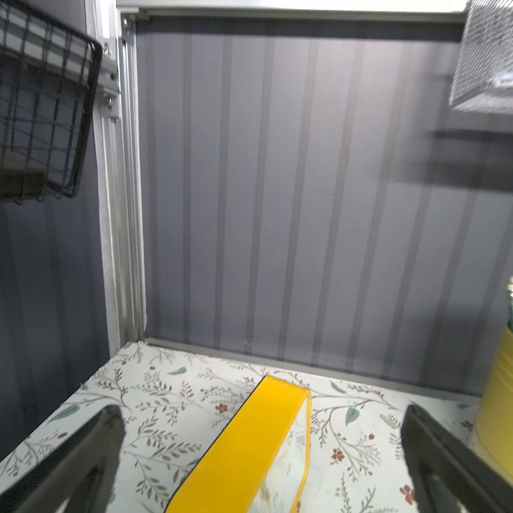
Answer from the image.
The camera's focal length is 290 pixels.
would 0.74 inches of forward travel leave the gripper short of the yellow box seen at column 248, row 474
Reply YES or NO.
YES
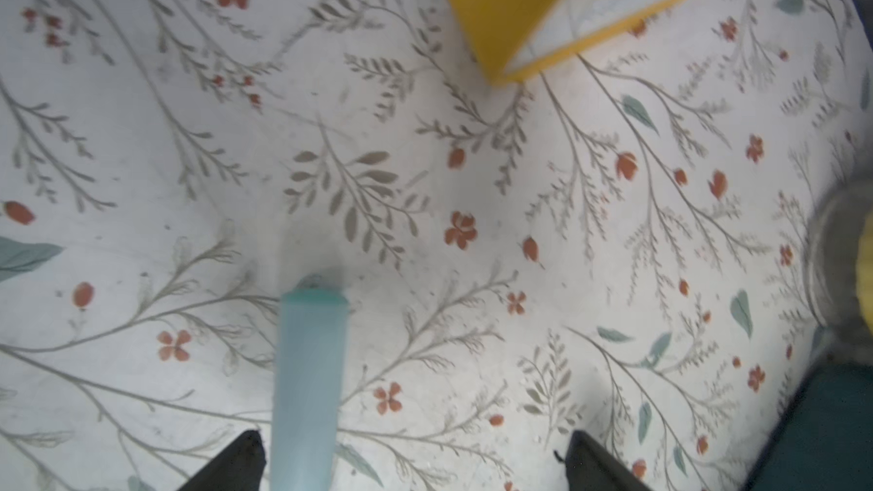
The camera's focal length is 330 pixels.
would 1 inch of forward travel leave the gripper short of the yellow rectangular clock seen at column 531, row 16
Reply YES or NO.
YES
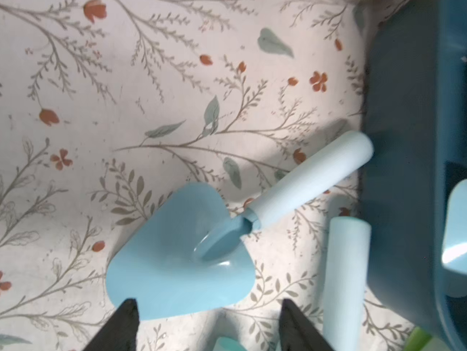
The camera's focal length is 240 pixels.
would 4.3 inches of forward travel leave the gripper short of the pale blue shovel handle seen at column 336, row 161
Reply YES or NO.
NO
